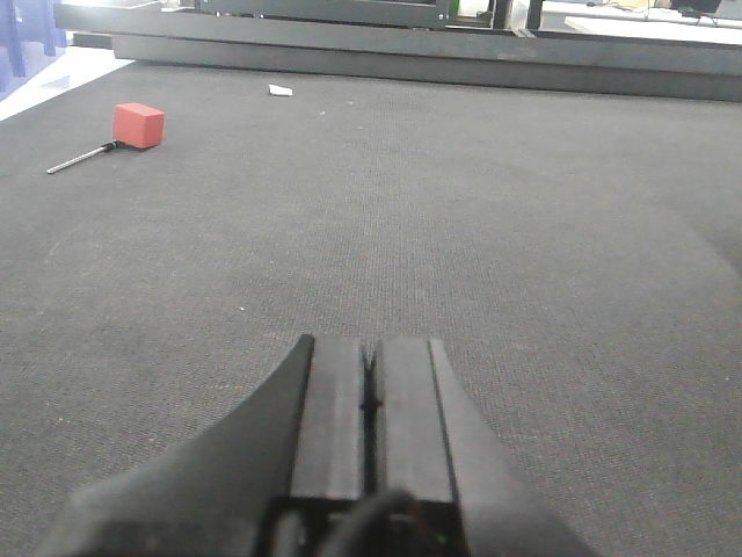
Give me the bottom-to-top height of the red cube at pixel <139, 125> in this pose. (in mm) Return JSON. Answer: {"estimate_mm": 38}
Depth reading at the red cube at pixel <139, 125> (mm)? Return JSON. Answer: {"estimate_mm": 579}
